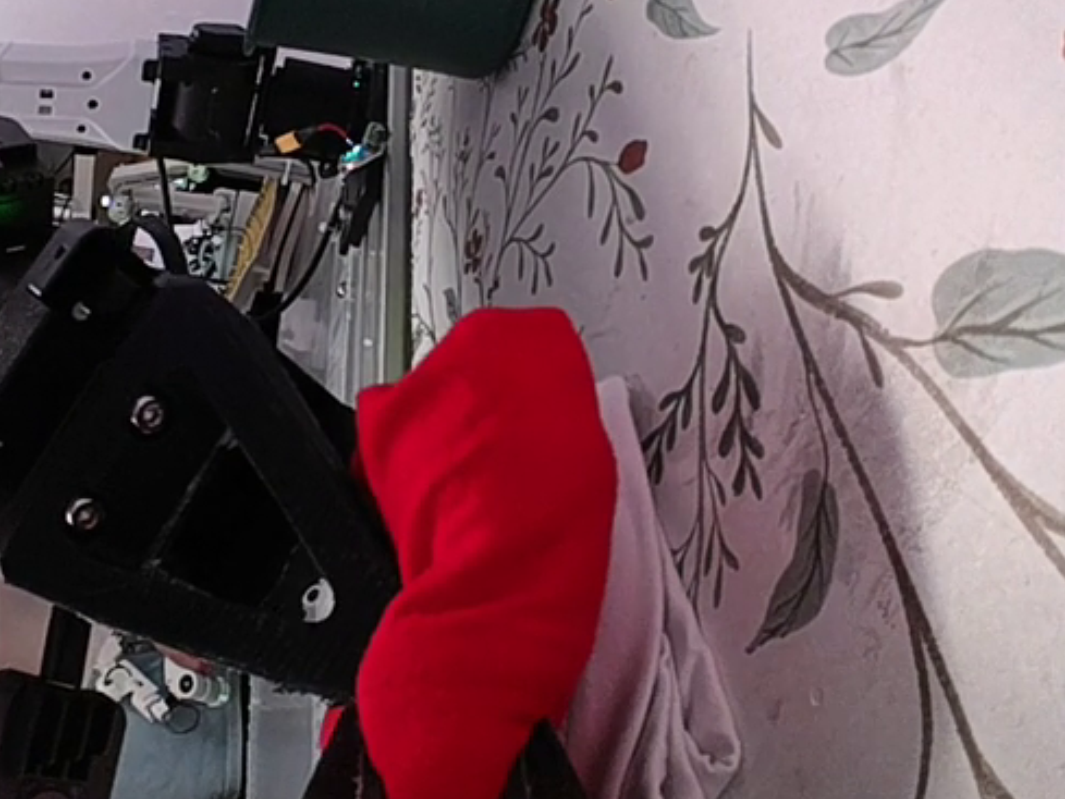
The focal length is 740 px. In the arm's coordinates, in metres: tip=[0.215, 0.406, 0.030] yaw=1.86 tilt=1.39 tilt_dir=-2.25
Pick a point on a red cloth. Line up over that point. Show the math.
Red cloth: pixel (488, 471)
Where the gripper would land: (637, 719)
Offset right in the picture ≈ 0.026 m, after correcting for the viewing angle (in raw pixels, the point is left of the landing spot)
Offset up in the picture ≈ 0.030 m
Picture right, in the arm's axes = (cos(yaw), sin(yaw)) = (cos(1.86), sin(1.86)) = (-0.285, 0.958)
Picture up, in the arm's axes = (-sin(yaw), cos(yaw)) = (-0.958, -0.285)
Move = offset right * picture right + offset up * picture up = 0.026 * (-0.285, 0.958) + 0.030 * (-0.958, -0.285) = (-0.036, 0.016) m
Target = tip + move = (0.215, 0.406) + (-0.036, 0.016) = (0.179, 0.422) m
Distance to move = sqrt((-0.036)^2 + 0.016^2) = 0.039 m
Lined up already (within 0.02 m)? 0.039 >= 0.02, so no
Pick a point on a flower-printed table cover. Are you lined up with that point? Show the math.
Flower-printed table cover: pixel (800, 138)
Where the gripper would land: (637, 719)
Offset right in the picture ≈ 0.058 m
Offset up in the picture ≈ 0.065 m
Picture right, in the arm's axes = (cos(yaw), sin(yaw)) = (cos(1.86), sin(1.86)) = (-0.285, 0.958)
Picture up, in the arm's axes = (-sin(yaw), cos(yaw)) = (-0.958, -0.285)
Move = offset right * picture right + offset up * picture up = 0.058 * (-0.285, 0.958) + 0.065 * (-0.958, -0.285) = (-0.079, 0.037) m
Target = tip + move = (0.215, 0.406) + (-0.079, 0.037) = (0.136, 0.443) m
Distance to move = sqrt((-0.079)^2 + 0.037^2) = 0.087 m
Lined up (within 0.02 m)? 0.087 >= 0.02, so no
